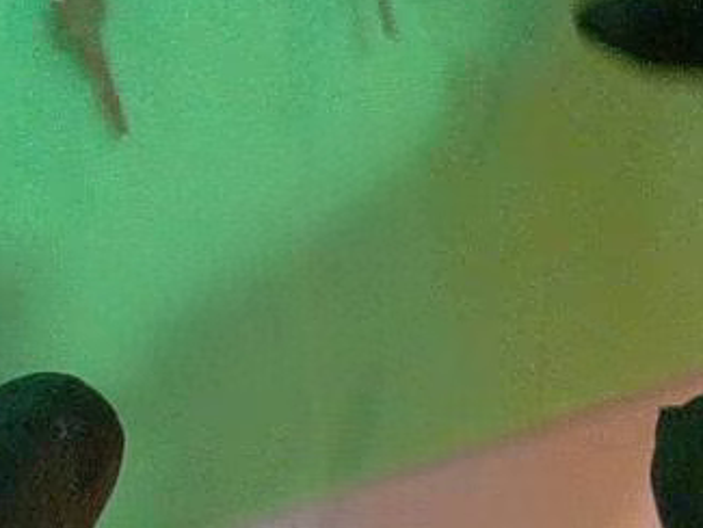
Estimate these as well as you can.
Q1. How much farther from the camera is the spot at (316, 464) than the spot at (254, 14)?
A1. 0.11 metres.

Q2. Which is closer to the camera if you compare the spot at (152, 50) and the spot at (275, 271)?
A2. The spot at (152, 50).

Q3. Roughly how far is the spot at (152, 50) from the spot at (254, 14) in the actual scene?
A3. 0.04 metres.

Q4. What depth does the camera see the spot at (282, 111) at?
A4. 0.34 metres.

